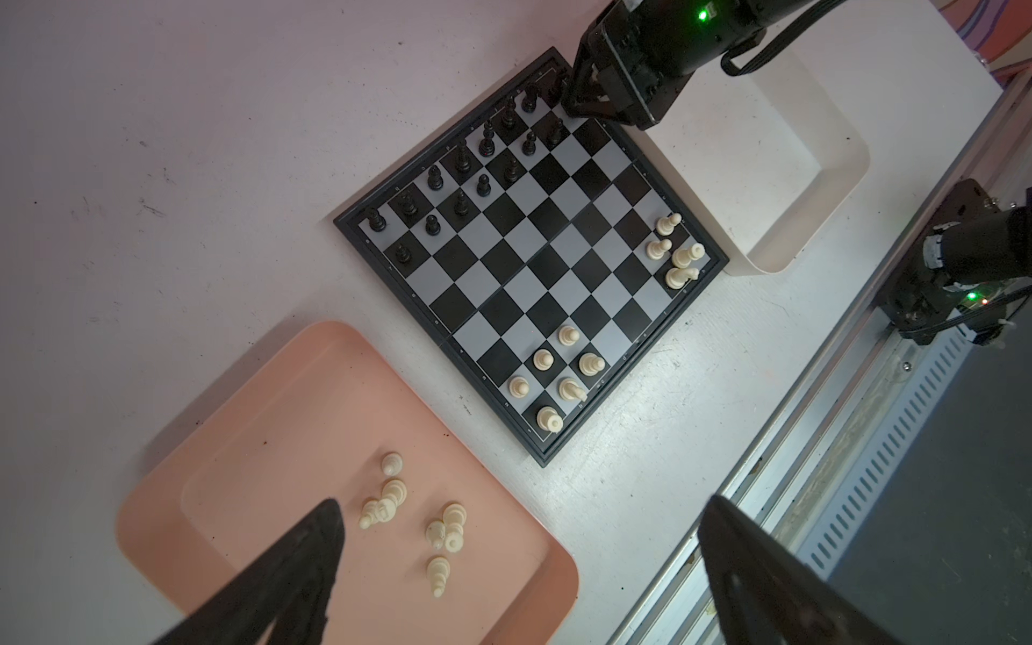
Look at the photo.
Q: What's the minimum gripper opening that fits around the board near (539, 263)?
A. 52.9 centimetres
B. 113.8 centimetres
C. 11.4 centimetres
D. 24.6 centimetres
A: D
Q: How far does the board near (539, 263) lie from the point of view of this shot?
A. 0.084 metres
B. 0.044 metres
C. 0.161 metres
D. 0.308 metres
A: D
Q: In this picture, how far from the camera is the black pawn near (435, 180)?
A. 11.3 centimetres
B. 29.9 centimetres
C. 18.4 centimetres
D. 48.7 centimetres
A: B
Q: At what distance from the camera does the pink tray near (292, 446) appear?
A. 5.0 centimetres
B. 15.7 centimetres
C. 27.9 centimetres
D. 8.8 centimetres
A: C
